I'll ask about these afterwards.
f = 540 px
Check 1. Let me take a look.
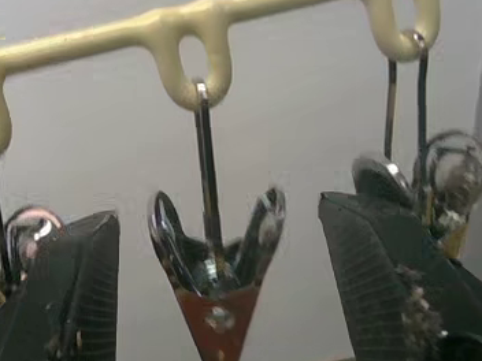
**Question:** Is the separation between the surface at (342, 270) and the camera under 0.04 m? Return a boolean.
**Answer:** false

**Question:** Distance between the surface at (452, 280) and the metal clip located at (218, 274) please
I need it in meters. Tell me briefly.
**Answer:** Approximately 0.050 m.

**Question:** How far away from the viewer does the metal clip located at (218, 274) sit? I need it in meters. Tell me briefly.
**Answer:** 0.111 m from the camera.

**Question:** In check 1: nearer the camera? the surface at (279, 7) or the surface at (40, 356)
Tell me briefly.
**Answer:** Going with the surface at (40, 356).

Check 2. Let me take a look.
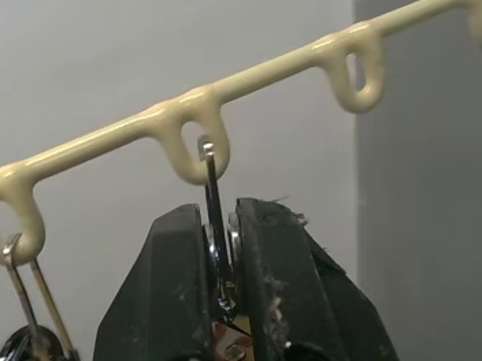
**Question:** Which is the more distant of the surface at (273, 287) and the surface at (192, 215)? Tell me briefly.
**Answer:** It would be the surface at (192, 215).

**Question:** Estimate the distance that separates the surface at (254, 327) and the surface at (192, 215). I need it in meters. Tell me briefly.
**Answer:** ~0.025 m

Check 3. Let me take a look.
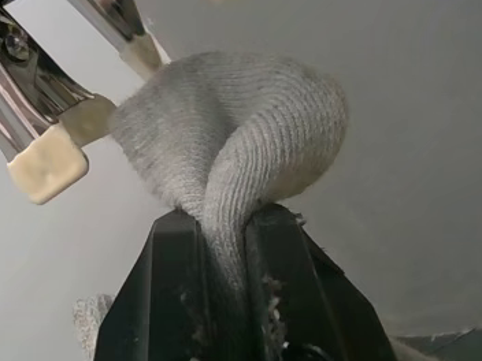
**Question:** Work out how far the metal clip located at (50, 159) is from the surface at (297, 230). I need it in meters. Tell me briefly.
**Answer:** Best guess: 0.049 m.

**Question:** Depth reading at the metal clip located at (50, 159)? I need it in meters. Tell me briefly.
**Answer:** 0.100 m.

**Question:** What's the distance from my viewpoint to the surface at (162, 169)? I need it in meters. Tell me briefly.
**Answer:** I'd say 0.100 m.

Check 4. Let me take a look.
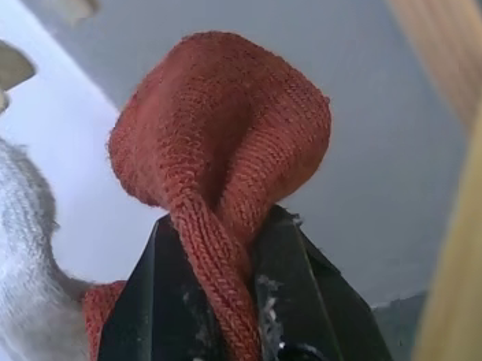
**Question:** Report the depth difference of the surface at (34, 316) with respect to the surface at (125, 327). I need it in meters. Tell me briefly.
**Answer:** About 0.032 m further away.

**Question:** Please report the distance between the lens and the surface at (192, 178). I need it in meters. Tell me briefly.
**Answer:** About 0.080 m.

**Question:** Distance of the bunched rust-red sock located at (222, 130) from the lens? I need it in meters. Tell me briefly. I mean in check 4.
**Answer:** 0.088 m from the camera.

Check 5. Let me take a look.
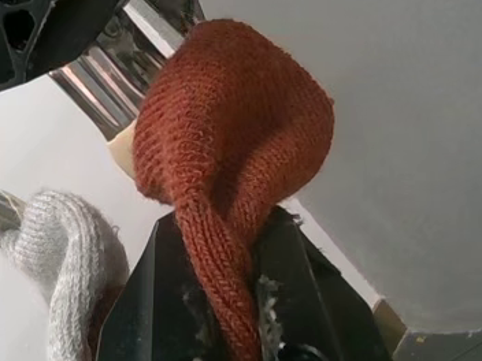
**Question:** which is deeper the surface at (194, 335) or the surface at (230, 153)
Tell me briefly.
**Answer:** I think the surface at (230, 153).

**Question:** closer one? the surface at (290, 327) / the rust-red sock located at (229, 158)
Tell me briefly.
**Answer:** The surface at (290, 327) is closer to the camera.

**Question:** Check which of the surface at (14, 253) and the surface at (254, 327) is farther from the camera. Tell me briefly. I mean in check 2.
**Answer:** The surface at (14, 253) lies farther out.

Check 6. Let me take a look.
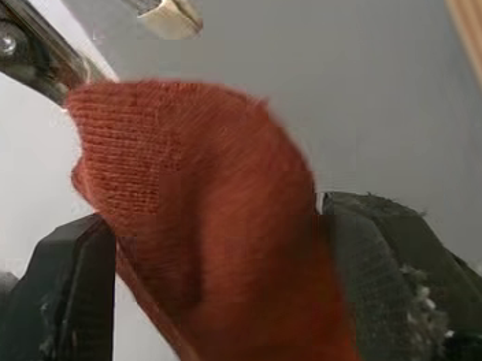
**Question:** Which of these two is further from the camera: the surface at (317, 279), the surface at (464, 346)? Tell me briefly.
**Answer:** The surface at (317, 279) is more distant.

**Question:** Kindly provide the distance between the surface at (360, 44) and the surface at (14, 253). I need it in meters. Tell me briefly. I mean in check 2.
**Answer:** Estimated: 0.098 m.

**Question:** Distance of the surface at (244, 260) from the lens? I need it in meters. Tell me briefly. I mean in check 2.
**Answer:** Around 0.087 m.

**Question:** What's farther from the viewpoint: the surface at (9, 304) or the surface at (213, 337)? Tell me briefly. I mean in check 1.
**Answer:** That's the surface at (213, 337).

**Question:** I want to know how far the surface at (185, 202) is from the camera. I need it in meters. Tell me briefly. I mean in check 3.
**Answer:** The surface at (185, 202) sits about 0.094 m away.

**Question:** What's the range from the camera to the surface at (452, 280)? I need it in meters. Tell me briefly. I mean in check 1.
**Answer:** Approximately 0.074 m.

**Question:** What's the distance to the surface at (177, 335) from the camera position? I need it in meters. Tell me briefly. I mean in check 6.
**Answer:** Somewhere near 0.109 m.

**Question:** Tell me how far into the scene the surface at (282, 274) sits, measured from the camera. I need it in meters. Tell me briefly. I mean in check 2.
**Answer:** That's 0.076 m.

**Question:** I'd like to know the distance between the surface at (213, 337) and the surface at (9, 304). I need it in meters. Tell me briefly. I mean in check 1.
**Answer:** About 0.059 m, straight-line.

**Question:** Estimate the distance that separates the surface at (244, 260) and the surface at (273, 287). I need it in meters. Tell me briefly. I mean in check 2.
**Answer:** Around 0.014 m.

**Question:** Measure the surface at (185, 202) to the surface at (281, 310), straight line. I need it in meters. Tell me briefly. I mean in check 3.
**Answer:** Around 0.033 m.

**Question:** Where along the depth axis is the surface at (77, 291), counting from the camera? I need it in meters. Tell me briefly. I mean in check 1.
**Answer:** Its depth is about 0.073 m.

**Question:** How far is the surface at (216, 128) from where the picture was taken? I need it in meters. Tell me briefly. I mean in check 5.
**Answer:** Somewhere near 0.085 m.

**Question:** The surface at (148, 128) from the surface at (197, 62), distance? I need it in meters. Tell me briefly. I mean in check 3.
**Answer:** Roughly 0.018 m.

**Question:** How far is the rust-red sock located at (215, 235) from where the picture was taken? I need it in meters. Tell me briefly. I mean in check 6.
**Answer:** It's about 0.097 m away.

